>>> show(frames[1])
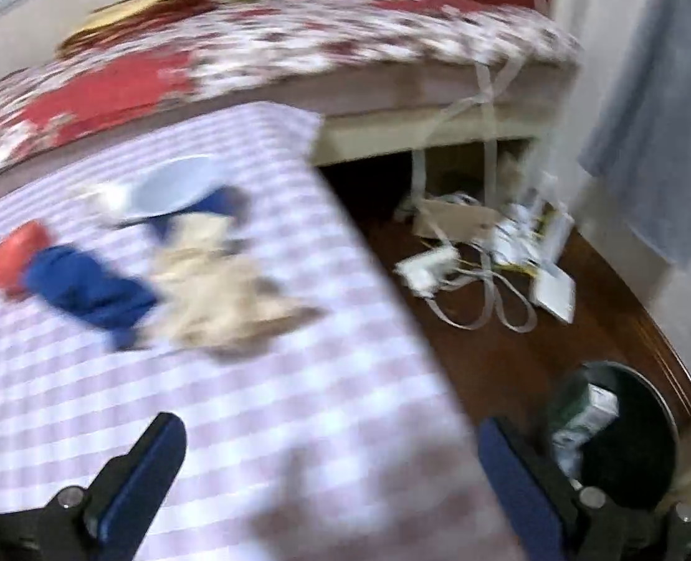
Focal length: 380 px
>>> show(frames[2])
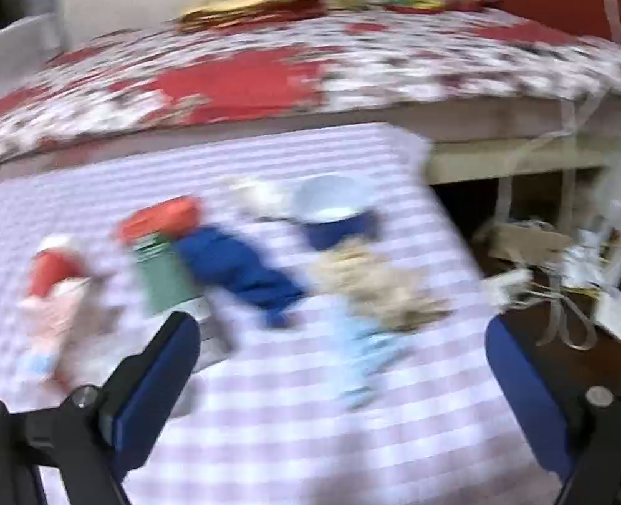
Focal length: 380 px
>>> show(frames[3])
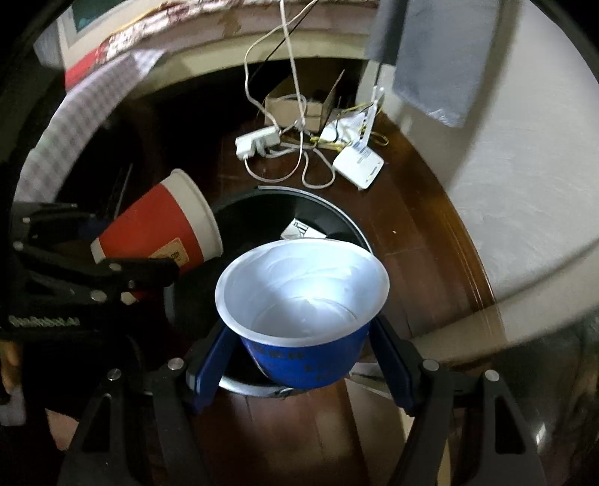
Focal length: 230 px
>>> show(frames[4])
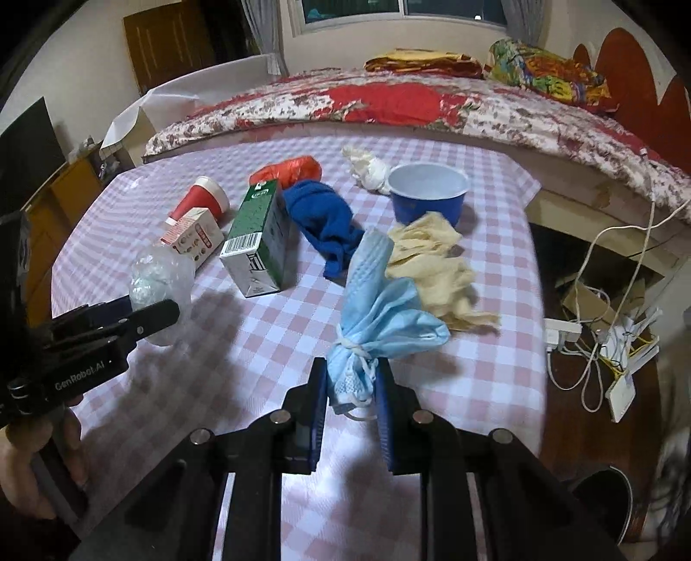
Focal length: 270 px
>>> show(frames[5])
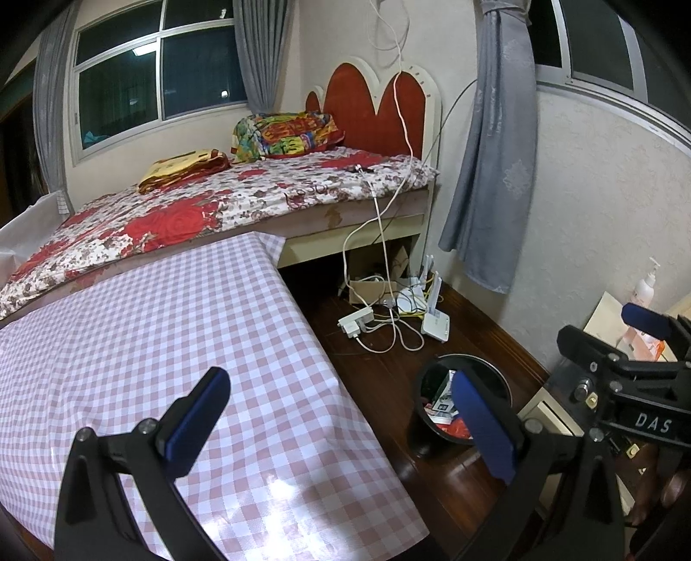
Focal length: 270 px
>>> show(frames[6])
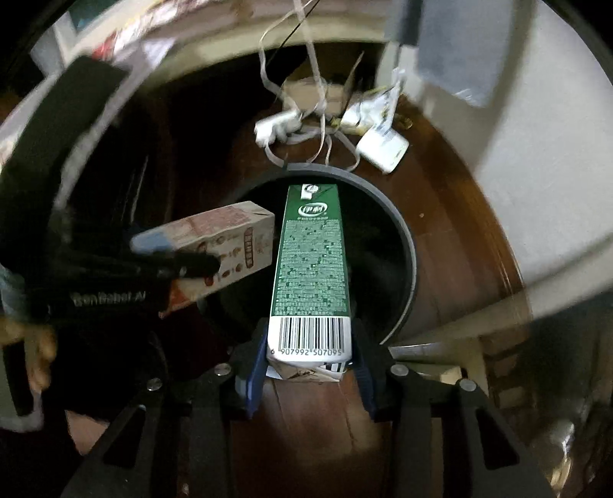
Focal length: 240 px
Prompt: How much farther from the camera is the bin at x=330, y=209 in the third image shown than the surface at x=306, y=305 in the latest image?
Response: 16.6 centimetres

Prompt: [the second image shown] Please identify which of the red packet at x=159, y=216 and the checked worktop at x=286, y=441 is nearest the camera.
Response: The checked worktop

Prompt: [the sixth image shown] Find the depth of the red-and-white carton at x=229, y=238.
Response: 15.7 centimetres

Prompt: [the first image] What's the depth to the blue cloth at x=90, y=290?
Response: 23.4 centimetres

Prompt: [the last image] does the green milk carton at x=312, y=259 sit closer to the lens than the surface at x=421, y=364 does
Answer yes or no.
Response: Yes

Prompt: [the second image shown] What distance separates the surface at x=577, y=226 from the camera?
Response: 95.5 centimetres

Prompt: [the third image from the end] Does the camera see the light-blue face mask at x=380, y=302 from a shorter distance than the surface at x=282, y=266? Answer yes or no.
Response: Yes

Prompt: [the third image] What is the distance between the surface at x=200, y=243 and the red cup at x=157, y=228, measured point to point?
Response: 3.0 centimetres

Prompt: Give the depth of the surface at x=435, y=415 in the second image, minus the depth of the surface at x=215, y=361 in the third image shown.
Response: 15.7 centimetres

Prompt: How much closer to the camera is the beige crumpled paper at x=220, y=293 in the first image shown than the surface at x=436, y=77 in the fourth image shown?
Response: 44.5 centimetres

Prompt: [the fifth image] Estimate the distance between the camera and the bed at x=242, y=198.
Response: 70.4 centimetres

